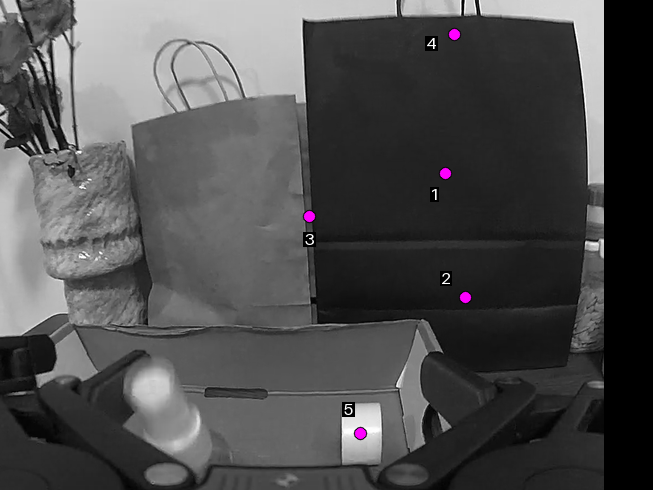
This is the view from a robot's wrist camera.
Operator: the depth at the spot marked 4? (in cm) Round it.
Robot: 30 centimetres
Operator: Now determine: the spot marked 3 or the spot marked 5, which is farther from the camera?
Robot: The spot marked 3
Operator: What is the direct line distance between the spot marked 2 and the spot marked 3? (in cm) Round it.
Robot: 17 centimetres
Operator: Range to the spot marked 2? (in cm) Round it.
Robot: 35 centimetres
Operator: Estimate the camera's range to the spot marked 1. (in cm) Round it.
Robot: 33 centimetres
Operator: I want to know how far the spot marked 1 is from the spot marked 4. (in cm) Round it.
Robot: 12 centimetres
